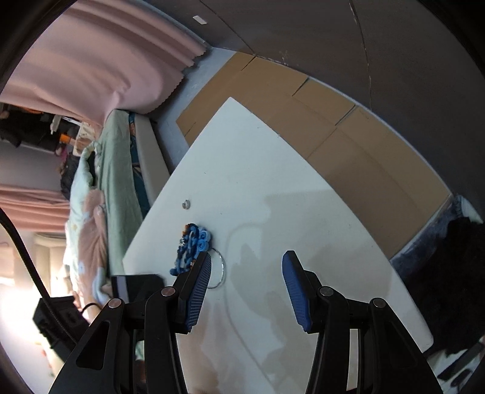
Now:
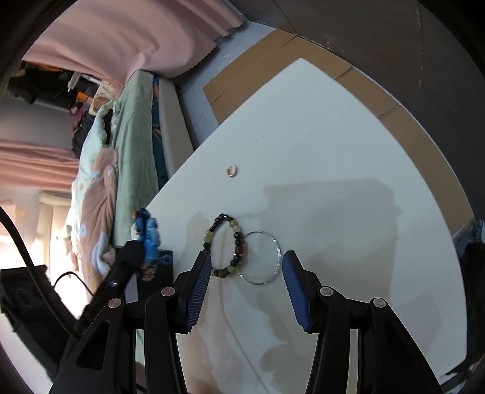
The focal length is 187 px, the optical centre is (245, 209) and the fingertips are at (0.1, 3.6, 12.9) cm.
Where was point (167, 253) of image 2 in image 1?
[153, 275]
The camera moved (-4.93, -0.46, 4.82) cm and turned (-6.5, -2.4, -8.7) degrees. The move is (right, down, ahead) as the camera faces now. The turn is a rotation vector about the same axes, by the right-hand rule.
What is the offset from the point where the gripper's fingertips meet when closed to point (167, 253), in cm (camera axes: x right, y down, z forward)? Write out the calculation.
Same point in image 1: (153, 275)
Lens distortion: too large to triangulate
Depth by eye ≈ 24.4 cm
Right of the camera ≈ -11.0 cm
Down from the camera ≈ 6.4 cm
Offset = (right, down, depth) − fingertips = (-11.0, 6.4, 24.4) − (0.1, 3.6, 12.9) = (-11.1, 2.8, 11.5) cm
Would closing now pinch that exact spot? no
